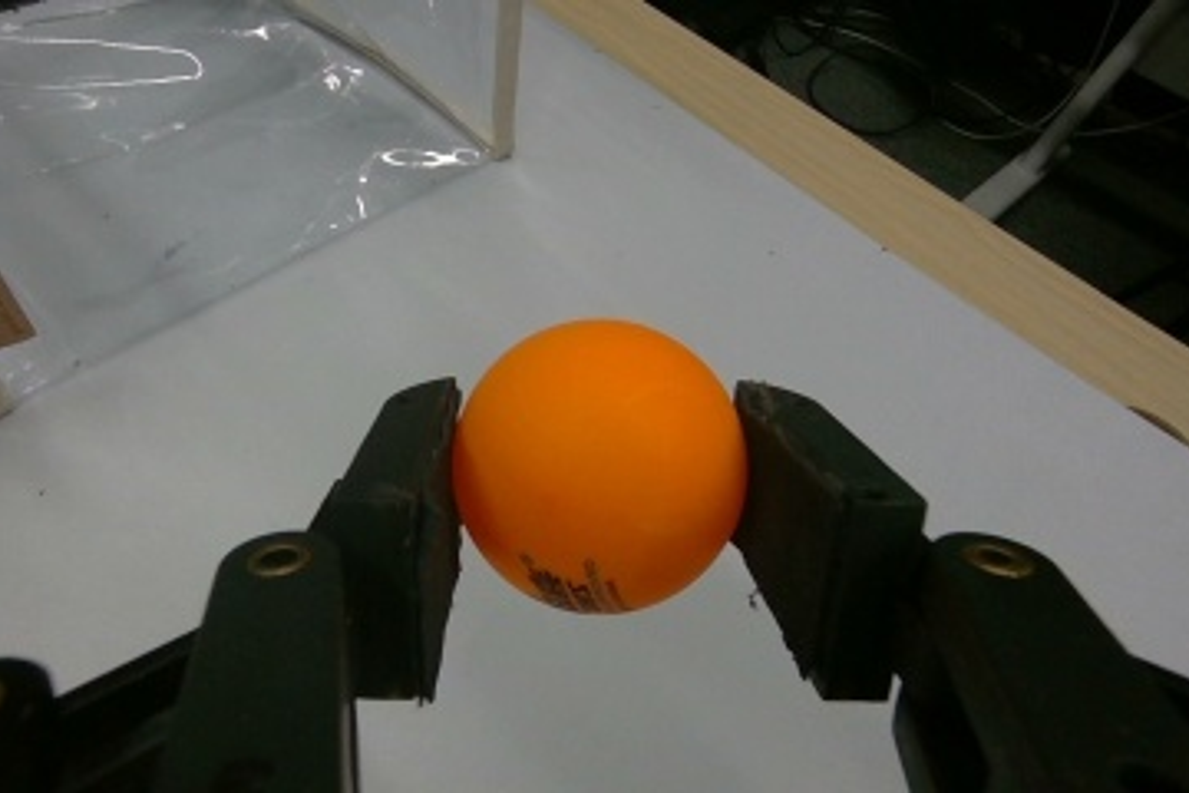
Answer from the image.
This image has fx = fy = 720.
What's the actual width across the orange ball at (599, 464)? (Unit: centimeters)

3.2 cm

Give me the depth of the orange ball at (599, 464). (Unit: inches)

2.8 in

